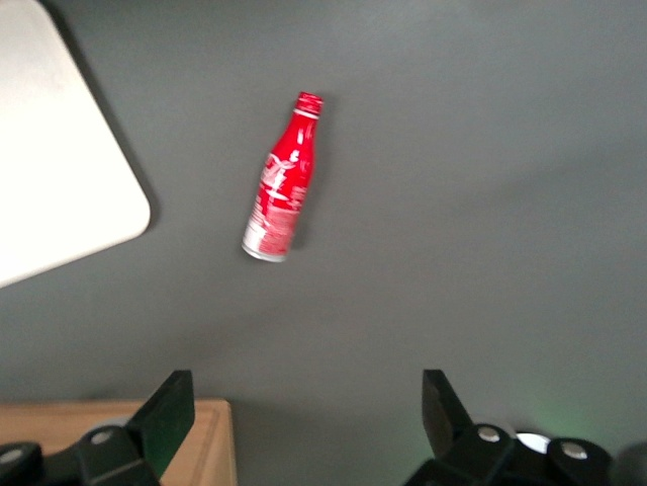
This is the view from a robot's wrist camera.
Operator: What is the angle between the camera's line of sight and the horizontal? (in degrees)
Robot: About 71°.
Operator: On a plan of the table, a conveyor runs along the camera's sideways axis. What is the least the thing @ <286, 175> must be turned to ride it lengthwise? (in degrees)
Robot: About 71°.
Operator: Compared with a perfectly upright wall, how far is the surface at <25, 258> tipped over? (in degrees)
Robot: About 90°.
